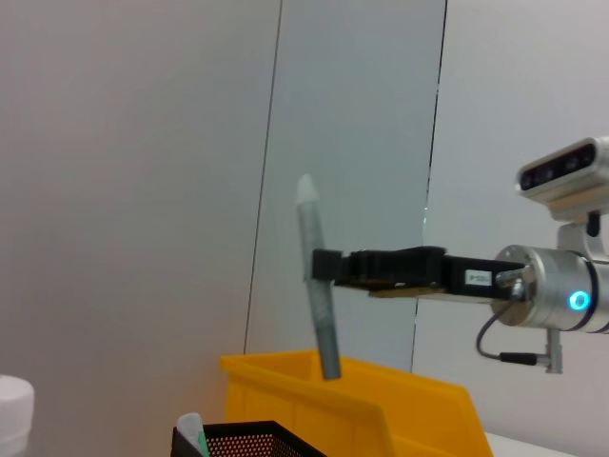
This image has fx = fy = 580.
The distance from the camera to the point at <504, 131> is 35.1 in.
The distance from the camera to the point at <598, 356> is 31.5 in.
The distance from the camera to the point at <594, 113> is 32.7 in.
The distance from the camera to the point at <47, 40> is 17.2 in.
